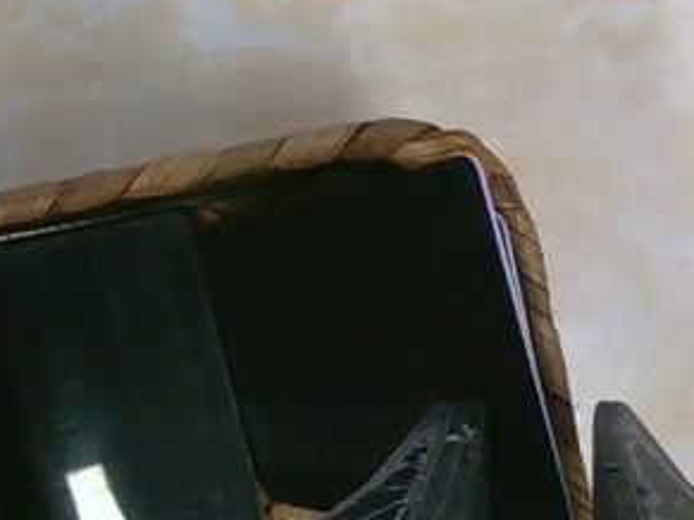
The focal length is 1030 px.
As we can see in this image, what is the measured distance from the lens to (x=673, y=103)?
0.227m

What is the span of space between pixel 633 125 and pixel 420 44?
0.051m

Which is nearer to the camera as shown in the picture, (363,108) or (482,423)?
(482,423)

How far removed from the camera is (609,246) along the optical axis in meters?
0.227

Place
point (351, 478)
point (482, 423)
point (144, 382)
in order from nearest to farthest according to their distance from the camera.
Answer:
1. point (482, 423)
2. point (351, 478)
3. point (144, 382)

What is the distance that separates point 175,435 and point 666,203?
0.117 meters

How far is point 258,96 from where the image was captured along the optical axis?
0.223 meters

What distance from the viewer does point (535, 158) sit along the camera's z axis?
226 millimetres

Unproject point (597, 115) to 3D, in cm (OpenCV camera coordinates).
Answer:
(5.6, -3.2, 22.6)

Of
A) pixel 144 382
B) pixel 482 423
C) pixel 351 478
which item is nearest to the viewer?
pixel 482 423

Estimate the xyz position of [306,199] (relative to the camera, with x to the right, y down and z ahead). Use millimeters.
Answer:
(-5, -10, 171)

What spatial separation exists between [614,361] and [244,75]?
10.1 cm

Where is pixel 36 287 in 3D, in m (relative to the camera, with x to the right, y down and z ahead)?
(-0.058, 0.006, 0.215)

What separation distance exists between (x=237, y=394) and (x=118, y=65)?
0.231 feet

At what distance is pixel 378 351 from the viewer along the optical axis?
16.2 cm

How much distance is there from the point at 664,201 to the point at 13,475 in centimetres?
14.7

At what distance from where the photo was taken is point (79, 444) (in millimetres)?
217

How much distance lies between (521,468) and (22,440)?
0.383 ft

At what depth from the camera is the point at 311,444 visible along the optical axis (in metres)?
0.191

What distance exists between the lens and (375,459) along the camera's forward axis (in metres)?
0.171

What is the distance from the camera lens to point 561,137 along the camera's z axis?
0.226 metres

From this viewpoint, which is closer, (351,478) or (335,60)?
(351,478)
